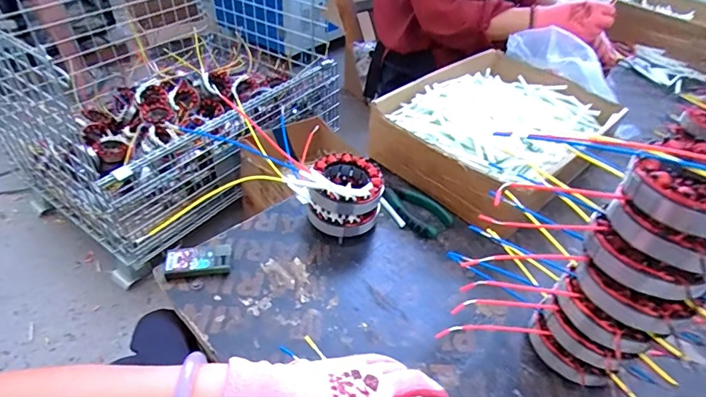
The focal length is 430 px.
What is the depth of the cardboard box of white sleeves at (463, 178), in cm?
63.1
